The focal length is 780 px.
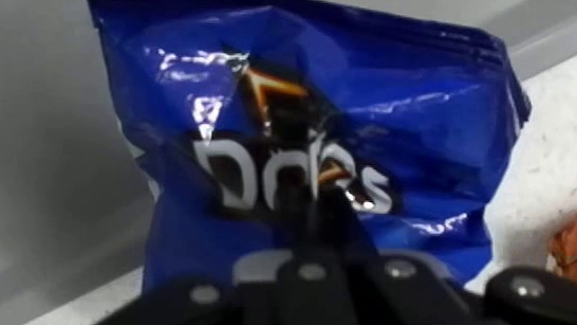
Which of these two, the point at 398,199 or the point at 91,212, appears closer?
the point at 398,199

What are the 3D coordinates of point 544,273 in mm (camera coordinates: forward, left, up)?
(130, -40, -18)

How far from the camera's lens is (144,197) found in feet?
0.96

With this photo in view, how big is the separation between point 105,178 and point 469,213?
0.16 metres

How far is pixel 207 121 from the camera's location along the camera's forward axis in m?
0.16

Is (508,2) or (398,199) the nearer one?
(398,199)

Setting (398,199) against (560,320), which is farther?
(398,199)

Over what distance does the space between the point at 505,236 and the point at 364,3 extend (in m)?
0.10

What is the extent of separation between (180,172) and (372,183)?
0.04 m

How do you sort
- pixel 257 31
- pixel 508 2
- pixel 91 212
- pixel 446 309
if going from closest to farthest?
pixel 446 309 < pixel 257 31 < pixel 508 2 < pixel 91 212

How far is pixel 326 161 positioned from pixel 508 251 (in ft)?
0.51

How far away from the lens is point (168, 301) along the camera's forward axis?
11.7 centimetres

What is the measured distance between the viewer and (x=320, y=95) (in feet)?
0.54

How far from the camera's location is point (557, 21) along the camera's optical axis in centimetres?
27.3

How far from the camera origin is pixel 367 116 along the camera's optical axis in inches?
6.45

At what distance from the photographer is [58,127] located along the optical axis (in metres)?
0.28

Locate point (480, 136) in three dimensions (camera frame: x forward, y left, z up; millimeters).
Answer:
(171, -40, 6)

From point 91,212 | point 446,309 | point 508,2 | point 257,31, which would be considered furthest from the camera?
point 91,212

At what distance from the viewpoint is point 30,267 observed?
30.3 cm

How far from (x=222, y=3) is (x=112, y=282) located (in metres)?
0.17

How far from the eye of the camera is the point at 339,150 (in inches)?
6.53

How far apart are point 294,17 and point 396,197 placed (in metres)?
0.04

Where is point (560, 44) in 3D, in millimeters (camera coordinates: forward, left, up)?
(273, -88, 39)
